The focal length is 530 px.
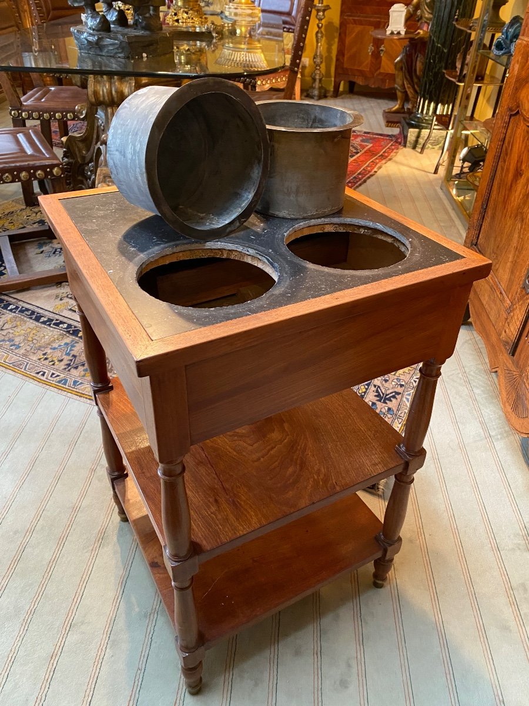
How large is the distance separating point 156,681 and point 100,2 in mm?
2501

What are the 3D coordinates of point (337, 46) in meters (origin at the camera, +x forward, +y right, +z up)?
(5.62, 0.77, 3.24)

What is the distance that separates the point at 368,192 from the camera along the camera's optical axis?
11.1ft

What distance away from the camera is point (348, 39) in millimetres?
5387

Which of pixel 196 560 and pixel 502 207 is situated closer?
pixel 196 560

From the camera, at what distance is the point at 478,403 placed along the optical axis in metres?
1.85

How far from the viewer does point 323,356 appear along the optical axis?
81 cm

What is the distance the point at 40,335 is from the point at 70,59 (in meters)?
1.09

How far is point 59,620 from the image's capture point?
119 centimetres

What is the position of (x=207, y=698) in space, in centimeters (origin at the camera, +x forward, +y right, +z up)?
(107, -12, -70)

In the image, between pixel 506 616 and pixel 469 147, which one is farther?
pixel 469 147

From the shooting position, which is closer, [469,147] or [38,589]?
[38,589]

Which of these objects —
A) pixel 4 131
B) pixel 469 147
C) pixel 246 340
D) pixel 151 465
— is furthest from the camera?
pixel 469 147

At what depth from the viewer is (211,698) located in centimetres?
107

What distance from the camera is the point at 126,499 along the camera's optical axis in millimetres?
1324

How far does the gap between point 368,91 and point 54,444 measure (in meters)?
5.63

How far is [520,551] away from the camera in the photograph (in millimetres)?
1380

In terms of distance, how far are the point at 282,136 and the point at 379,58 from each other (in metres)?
5.23

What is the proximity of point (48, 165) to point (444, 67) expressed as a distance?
10.5 ft

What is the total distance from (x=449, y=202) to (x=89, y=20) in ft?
7.39

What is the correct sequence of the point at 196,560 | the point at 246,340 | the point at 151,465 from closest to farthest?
the point at 246,340 < the point at 196,560 < the point at 151,465

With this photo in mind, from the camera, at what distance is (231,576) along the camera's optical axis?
3.77 feet

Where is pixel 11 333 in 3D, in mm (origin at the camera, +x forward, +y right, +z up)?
(2102, -1001, 76)
